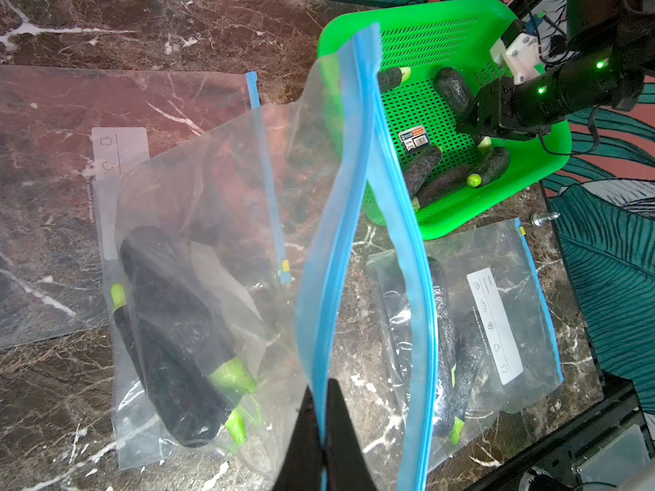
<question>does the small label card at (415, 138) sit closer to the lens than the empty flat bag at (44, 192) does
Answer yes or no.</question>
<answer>no</answer>
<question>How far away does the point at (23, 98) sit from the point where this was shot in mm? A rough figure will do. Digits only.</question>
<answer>278</answer>
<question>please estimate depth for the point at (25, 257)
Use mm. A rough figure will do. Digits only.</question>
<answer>261</answer>
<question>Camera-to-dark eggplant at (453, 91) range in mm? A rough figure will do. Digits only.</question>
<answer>459</answer>
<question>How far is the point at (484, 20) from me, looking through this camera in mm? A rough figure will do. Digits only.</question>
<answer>427</answer>
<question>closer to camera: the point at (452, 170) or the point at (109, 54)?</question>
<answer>point at (109, 54)</answer>
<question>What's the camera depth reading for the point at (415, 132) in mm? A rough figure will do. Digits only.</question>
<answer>442</answer>
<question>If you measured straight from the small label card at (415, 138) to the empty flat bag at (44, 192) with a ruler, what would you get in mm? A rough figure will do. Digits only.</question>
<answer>474</answer>
